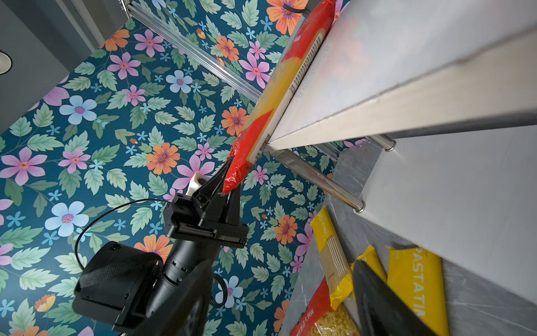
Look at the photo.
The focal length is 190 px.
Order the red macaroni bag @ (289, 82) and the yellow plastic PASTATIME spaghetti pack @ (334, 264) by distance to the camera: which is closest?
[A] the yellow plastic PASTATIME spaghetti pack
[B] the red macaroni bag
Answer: [B] the red macaroni bag
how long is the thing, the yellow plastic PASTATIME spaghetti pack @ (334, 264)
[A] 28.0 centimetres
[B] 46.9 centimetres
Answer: [A] 28.0 centimetres
